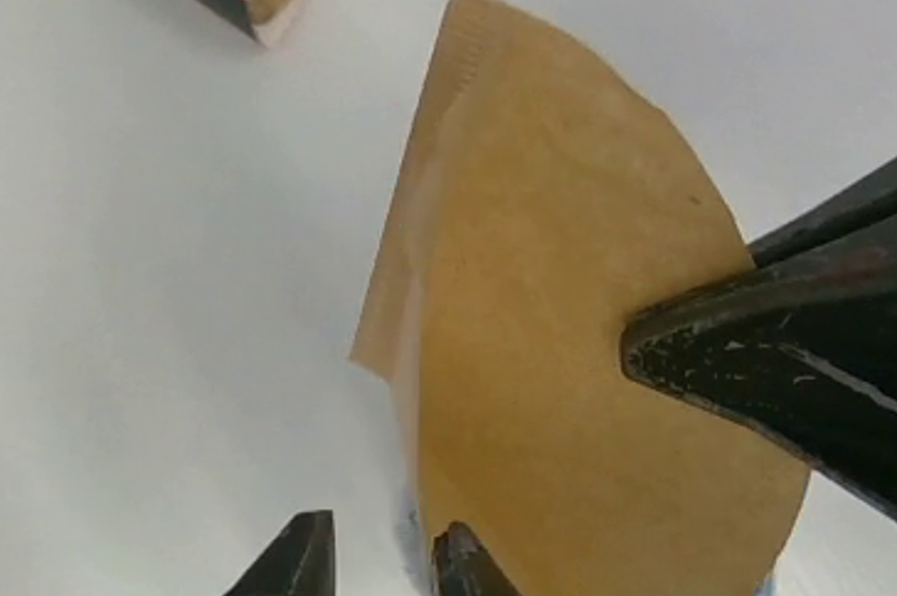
(1) The gripper must shift which way to line up with the light tan-brown paper coffee filter at x=553, y=205, left or right?
A: right
B: left
Solution: A
